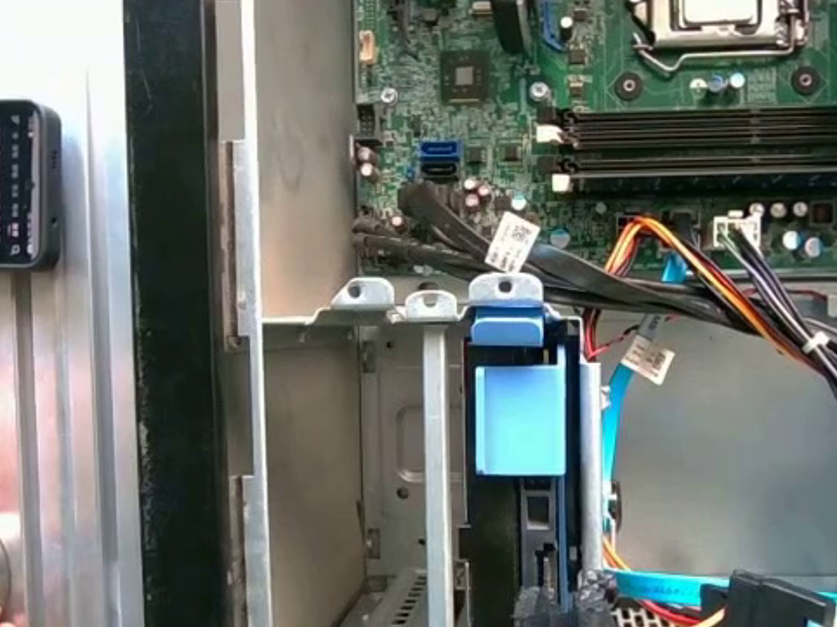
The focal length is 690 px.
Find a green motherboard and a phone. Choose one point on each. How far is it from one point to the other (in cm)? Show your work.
Green motherboard: pixel (440, 80), depth ≈ 30.0 cm
Phone: pixel (11, 138), depth ≈ 31.7 cm
Difference in the image plane ≈ 20.4 cm
Depth difference = 31.7 − 30.0 = 1.7 cm
Total distance = √(difference in the image plane² + depth difference²) = √(20.4² + 1.7²) = 20.5 cm
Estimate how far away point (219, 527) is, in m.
0.15
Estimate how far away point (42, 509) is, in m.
0.34
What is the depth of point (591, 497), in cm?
17.2
